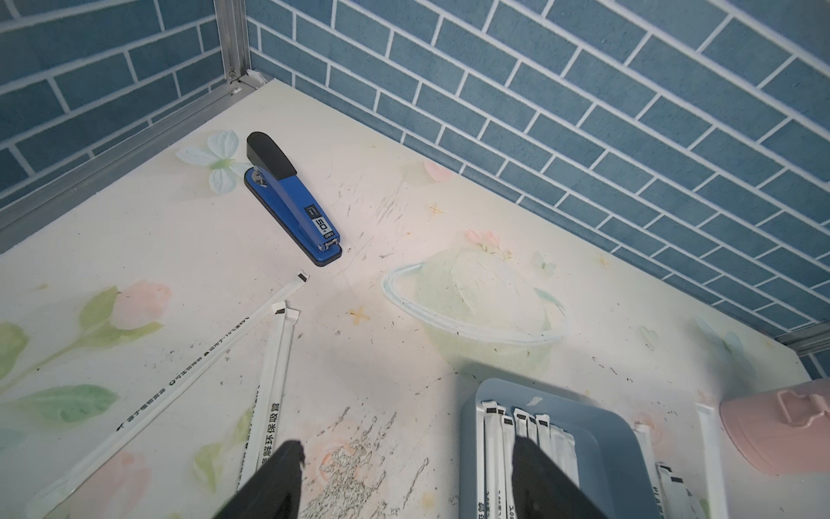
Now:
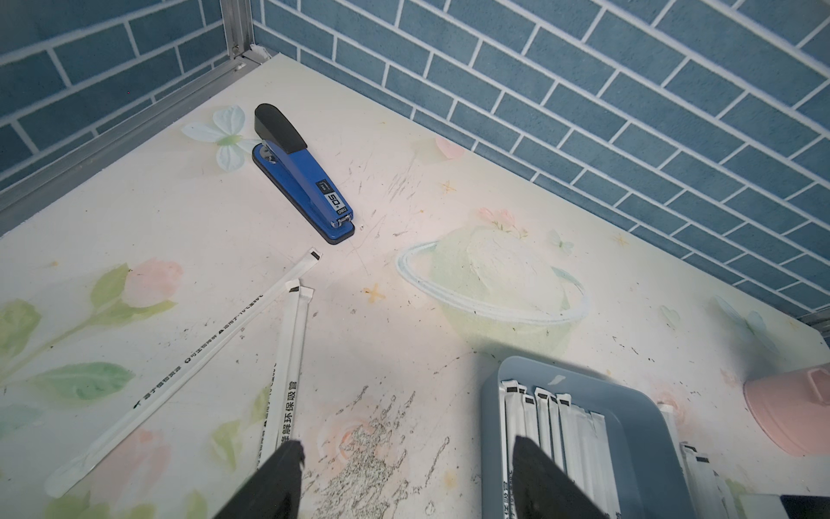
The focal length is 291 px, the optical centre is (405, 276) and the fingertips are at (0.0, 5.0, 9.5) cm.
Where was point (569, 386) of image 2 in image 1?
[547, 407]
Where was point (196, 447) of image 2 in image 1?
[177, 470]
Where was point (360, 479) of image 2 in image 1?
[339, 501]
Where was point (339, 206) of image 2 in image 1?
[327, 230]
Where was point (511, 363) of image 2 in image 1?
[490, 385]
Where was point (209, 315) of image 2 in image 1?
[195, 336]
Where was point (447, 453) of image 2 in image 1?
[425, 474]
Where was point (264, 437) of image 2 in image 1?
[245, 459]
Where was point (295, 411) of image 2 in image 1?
[276, 433]
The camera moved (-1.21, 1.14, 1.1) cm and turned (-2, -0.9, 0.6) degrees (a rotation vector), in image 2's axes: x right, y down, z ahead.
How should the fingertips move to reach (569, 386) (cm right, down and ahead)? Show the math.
Same point in image 1: (547, 407)
Lens distortion: small
With the camera's turn undone = (547, 407) rotated by (2, 0.9, -0.6) degrees = (552, 394)
Shift in x = 552 - 569 = -17 px
Pixels from centre = 552 - 405 = 147 px
Depth = (focal length * move right - pixels from centre * move ahead) / shift = (291 * (-1.21) - 147 * 1.1) / (-17) = (-352.11 - 161.7) / (-17) = -513.81 / (-17) = 30.2 cm
Right of the camera ~ 17.0 cm
Down from the camera ~ 10.6 cm
Offset = (right, down, depth) - fingertips = (17.0, 10.6, 30.2) - (0.0, 5.0, 9.5) = (17.0, 5.6, 20.7) cm
Is that point where the fingertips would close? no
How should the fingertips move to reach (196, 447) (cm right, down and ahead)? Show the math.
Same point in image 1: (177, 470)
Lens distortion: small
With the camera's turn undone = (177, 470) rotated by (2, 0.9, -0.6) degrees = (191, 456)
Shift in y = 456 - 447 = 9 px, too small to triangulate
Estimated depth ~ 20.2 cm
Right of the camera ~ -14.6 cm
Down from the camera ~ 11.1 cm
Offset = (right, down, depth) - fingertips = (-14.6, 11.1, 20.2) - (0.0, 5.0, 9.5) = (-14.6, 6.1, 10.7) cm
Is that point where the fingertips would close? no
